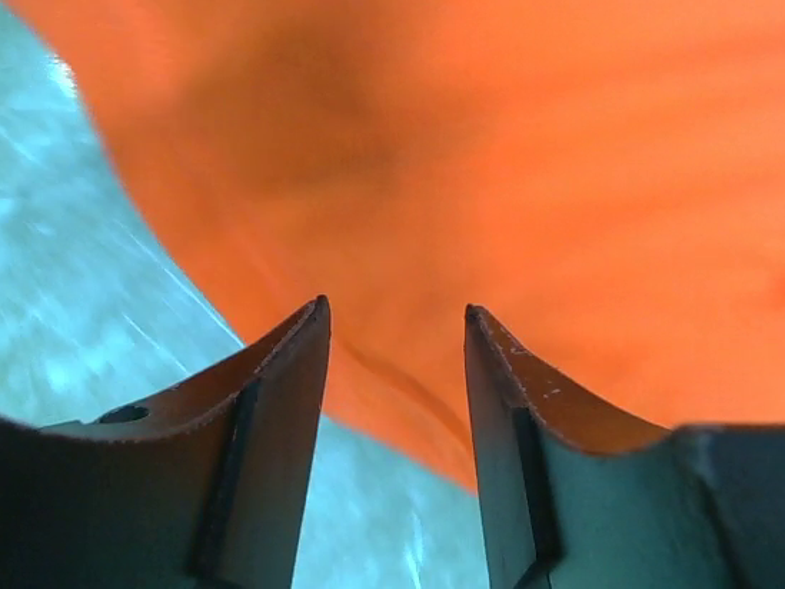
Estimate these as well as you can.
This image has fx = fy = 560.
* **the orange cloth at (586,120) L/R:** right
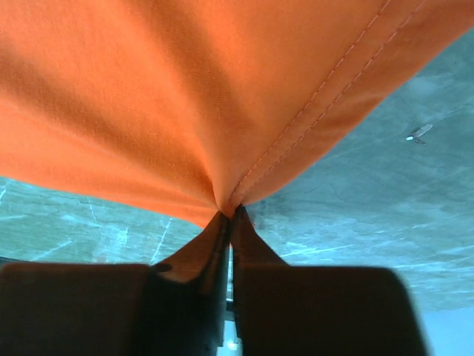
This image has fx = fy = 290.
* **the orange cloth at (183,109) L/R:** left
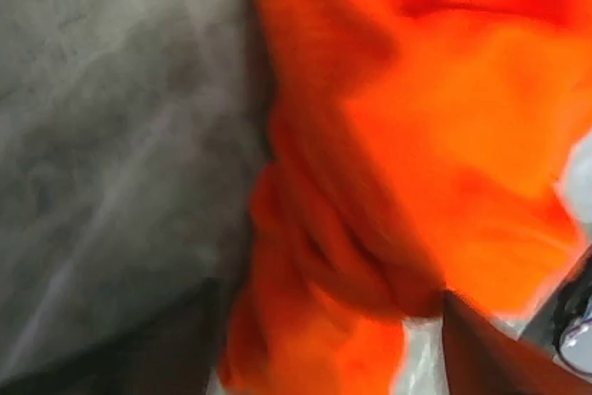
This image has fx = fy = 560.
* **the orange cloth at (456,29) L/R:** right
